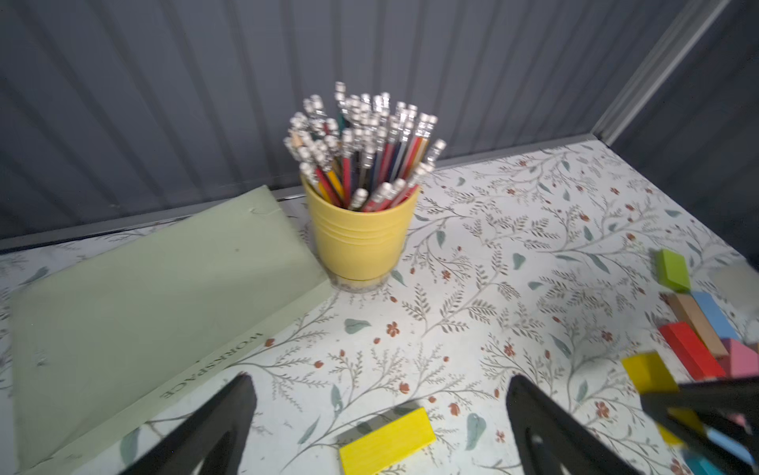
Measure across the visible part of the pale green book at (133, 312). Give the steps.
Physical size ≈ 18.0 cm
Endpoints: (96, 256), (187, 393)
Apparent size = √((187 - 96)² + (393 - 256)²) = 164 px
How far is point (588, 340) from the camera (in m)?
0.338
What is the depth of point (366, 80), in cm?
38.5
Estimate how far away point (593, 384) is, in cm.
30.8
